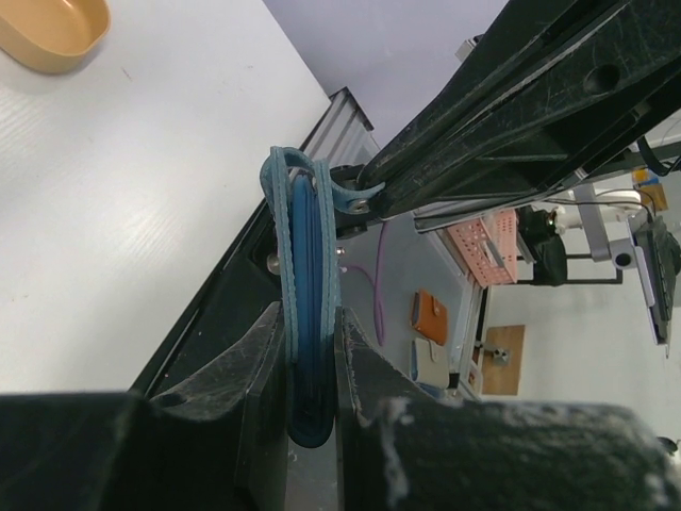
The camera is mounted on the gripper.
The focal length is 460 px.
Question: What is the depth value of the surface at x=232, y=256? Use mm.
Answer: Somewhere near 555 millimetres.

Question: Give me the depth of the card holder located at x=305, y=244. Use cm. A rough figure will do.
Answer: I'd estimate 12 centimetres.

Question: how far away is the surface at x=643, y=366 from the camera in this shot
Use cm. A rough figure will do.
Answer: Maybe 223 centimetres.

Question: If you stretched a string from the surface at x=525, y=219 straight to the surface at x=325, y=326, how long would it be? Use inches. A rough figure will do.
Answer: My estimate is 59 inches.

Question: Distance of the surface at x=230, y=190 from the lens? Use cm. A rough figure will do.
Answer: The surface at x=230, y=190 sits about 58 centimetres away.

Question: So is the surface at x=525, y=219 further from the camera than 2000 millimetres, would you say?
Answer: No

